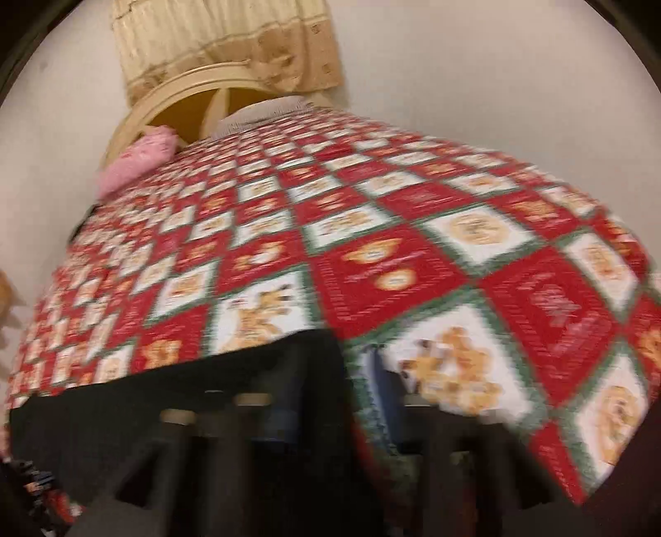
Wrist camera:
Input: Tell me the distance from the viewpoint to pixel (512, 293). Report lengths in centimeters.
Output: 13.1 cm.
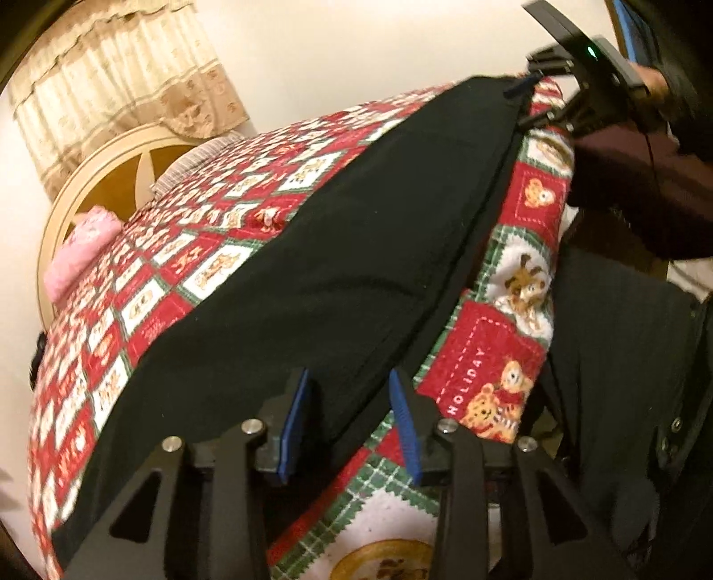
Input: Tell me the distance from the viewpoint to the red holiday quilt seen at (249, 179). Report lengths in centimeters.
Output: 46.4 cm.
